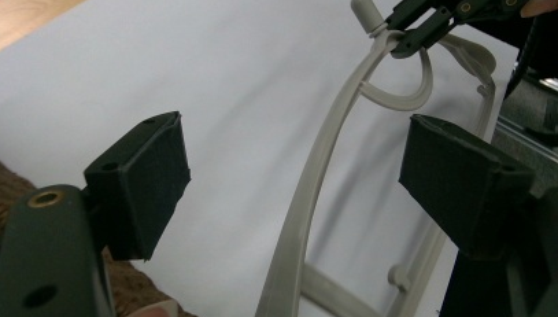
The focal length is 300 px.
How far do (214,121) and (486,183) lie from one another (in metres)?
0.268

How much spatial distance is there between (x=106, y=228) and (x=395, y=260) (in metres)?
0.261

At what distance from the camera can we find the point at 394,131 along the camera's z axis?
342 millimetres

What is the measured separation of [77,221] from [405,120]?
353mm

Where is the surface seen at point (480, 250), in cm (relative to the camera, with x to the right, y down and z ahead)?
(5.3, 2.4, 7.7)

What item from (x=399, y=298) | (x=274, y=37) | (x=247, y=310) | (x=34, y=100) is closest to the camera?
(x=247, y=310)

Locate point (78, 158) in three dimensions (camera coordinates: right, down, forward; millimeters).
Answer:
(-182, 0, 269)

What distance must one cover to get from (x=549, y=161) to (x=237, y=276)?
1609mm

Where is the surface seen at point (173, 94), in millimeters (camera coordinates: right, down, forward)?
(-112, -69, 316)

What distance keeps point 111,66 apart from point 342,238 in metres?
0.299

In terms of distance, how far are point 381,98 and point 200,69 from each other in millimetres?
227

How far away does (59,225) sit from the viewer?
60 millimetres

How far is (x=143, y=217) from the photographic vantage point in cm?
7.7

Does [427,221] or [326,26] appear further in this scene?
[326,26]

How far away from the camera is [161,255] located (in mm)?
242

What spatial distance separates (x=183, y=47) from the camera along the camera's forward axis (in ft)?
1.141

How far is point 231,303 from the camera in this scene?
0.234m

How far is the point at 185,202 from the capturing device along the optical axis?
26.6 centimetres

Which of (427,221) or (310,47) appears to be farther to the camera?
(310,47)

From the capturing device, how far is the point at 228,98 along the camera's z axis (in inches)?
12.78

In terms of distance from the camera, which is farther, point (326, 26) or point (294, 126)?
point (326, 26)

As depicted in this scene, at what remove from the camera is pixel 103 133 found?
0.283 meters

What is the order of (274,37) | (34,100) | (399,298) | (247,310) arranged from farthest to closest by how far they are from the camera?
(274,37), (34,100), (399,298), (247,310)
